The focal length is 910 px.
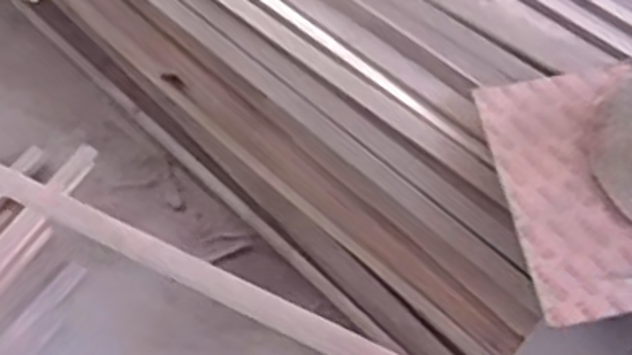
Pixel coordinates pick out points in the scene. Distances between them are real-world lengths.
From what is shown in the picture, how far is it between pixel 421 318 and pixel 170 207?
1.961 ft

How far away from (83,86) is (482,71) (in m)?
1.00

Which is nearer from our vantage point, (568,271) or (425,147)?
(568,271)

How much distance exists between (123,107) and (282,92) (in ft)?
1.63

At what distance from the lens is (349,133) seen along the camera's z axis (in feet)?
5.45

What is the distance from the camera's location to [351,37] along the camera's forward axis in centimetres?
174.9

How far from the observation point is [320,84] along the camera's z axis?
5.627 feet

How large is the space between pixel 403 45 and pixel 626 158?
481mm

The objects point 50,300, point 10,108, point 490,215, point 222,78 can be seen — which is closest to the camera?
point 490,215

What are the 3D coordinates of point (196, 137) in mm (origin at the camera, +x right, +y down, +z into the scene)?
(-244, -80, 1930)

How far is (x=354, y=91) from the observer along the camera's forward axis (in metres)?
1.69

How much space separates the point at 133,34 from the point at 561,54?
0.94m

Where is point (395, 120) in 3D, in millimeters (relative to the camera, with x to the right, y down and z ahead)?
(142, -102, 1636)

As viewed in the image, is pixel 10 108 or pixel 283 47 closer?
pixel 283 47

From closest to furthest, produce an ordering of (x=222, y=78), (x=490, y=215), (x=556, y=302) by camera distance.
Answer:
1. (x=556, y=302)
2. (x=490, y=215)
3. (x=222, y=78)

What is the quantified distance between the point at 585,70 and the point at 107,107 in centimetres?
108.4

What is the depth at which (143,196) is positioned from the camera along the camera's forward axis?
1915mm

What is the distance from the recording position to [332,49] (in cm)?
174.5

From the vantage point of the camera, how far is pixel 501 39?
5.562 ft

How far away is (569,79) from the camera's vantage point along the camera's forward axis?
1.61m

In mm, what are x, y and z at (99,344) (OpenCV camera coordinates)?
(-388, 302, 1669)

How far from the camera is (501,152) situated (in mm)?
1527

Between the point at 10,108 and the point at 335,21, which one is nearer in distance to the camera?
the point at 335,21
